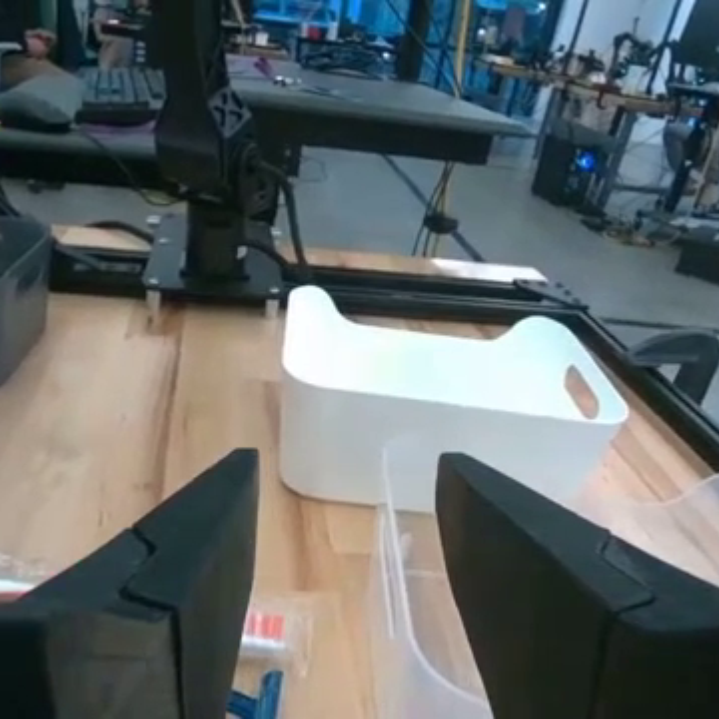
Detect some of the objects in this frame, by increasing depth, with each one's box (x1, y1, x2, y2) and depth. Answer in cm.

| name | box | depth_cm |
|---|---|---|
| clear plastic packet | [240, 593, 314, 675] | 29.8 |
| white plastic bin | [280, 288, 627, 505] | 45.9 |
| black computer tower | [531, 120, 609, 208] | 412.6 |

